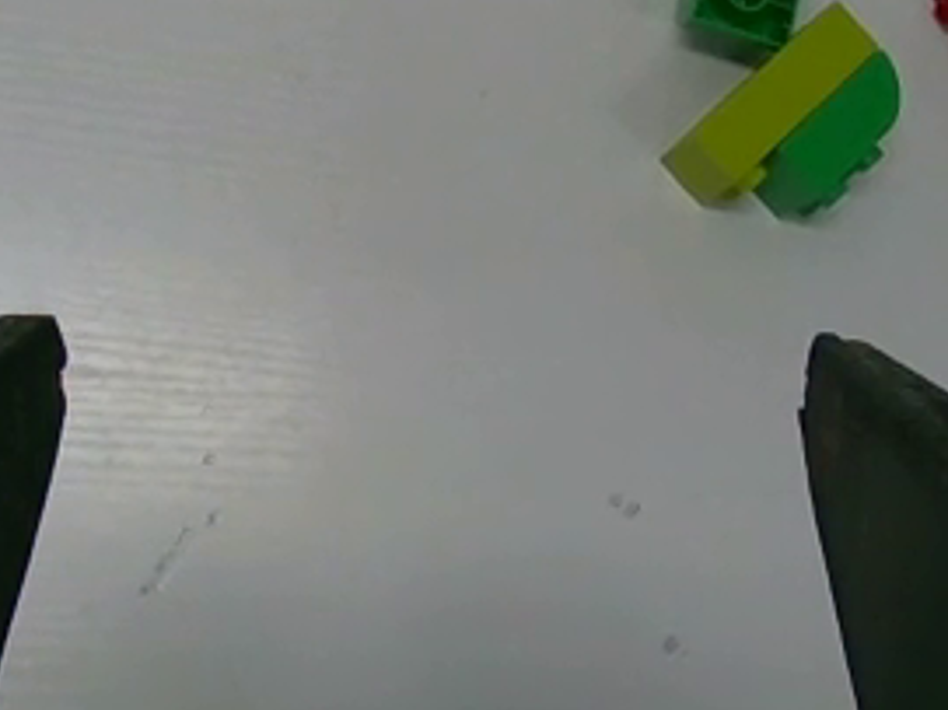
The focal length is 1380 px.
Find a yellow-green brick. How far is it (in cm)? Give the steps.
Location: (715, 159)
Endpoints: (689, 192), (859, 21)
Size in the image = sqrt((859 - 689)**2 + (192 - 21)**2) = 241 px
Actual size ~ 7.0 cm
Depth = focal length * actual size / size in the image = 1380 * 7.0 / 241 = 40.1 cm
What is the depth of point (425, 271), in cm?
39.5
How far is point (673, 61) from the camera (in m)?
0.422
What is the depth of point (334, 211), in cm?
39.4
